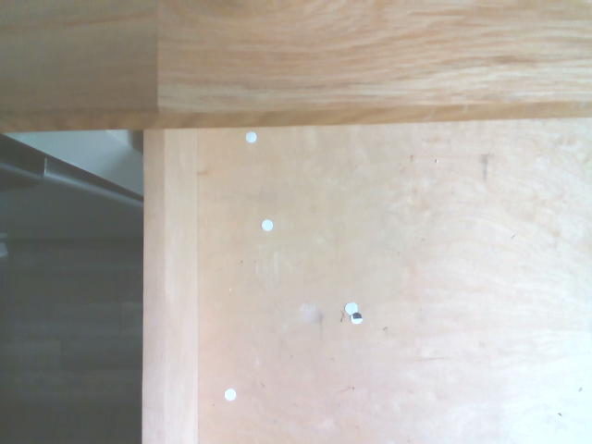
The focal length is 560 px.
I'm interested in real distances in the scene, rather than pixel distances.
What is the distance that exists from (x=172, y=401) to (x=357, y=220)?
17.2 cm

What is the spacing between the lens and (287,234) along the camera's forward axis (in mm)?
400

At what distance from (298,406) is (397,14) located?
10.92 inches

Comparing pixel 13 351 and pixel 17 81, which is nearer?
pixel 17 81

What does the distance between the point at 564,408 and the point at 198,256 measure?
0.273 m

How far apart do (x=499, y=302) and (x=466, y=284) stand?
26mm

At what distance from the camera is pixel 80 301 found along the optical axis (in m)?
1.179

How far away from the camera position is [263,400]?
1.286 feet

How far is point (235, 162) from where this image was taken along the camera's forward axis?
1.327ft

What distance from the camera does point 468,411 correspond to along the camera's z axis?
0.388 m

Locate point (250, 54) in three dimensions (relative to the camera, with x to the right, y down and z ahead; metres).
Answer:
(-0.018, -0.061, 0.211)

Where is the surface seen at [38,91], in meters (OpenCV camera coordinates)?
(-0.098, -0.048, 0.215)

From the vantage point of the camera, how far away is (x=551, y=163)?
398mm

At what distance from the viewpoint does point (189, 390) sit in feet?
1.211

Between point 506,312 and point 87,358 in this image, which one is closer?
point 506,312

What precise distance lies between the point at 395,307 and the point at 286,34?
0.778 ft

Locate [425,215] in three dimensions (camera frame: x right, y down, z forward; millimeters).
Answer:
(91, -1, 398)

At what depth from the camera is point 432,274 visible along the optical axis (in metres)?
0.395

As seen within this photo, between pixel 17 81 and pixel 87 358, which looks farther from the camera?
pixel 87 358

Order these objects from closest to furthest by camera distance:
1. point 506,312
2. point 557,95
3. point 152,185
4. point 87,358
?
point 557,95 → point 152,185 → point 506,312 → point 87,358

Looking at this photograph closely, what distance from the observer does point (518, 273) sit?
1.291 ft

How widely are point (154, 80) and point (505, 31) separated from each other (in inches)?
5.19

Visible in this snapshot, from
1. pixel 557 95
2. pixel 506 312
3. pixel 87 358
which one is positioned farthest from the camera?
pixel 87 358
